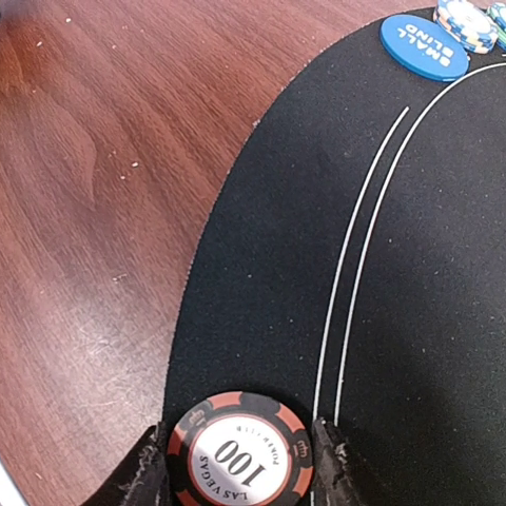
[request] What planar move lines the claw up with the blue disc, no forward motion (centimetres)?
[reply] 8.6 centimeters right and 12.5 centimeters up
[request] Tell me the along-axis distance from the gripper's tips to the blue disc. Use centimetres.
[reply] 10.8 centimeters
